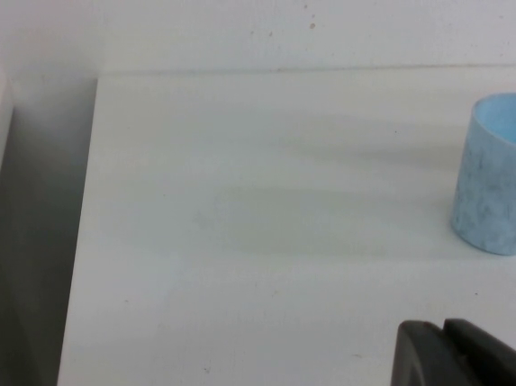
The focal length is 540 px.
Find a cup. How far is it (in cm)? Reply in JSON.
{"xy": [484, 200], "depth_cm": 33.9}
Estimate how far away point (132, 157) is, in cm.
44.3
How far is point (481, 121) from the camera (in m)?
0.352
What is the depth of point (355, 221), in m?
0.392
